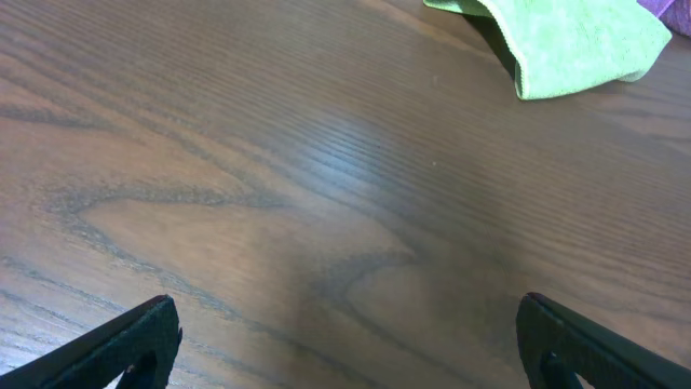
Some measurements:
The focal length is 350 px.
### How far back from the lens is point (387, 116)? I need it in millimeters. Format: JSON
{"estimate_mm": 240}

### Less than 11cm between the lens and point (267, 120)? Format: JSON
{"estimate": false}

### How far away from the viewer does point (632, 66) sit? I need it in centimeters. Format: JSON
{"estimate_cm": 28.3}

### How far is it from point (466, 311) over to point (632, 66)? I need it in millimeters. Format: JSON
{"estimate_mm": 253}

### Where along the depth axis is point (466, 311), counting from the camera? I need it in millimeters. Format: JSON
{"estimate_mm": 196}

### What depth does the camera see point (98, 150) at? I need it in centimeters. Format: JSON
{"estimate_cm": 18.8}

